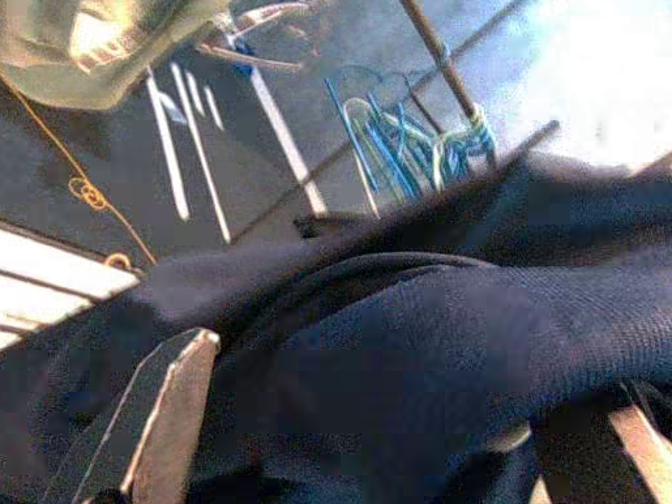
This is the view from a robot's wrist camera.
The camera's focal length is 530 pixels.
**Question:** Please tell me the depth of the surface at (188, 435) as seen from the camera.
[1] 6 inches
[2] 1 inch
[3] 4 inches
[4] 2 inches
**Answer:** [3]

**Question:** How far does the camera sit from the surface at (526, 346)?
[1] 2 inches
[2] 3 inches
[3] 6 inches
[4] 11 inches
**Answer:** [2]

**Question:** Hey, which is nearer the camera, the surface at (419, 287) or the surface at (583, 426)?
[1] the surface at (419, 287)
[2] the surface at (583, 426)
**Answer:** [2]

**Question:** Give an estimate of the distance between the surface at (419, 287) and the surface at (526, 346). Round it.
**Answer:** 1 inch.

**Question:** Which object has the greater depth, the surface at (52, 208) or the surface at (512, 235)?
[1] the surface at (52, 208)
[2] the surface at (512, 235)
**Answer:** [1]

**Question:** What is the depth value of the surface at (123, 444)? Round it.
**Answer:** 3 inches.

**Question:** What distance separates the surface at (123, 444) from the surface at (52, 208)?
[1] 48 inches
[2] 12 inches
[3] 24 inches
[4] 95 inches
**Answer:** [1]

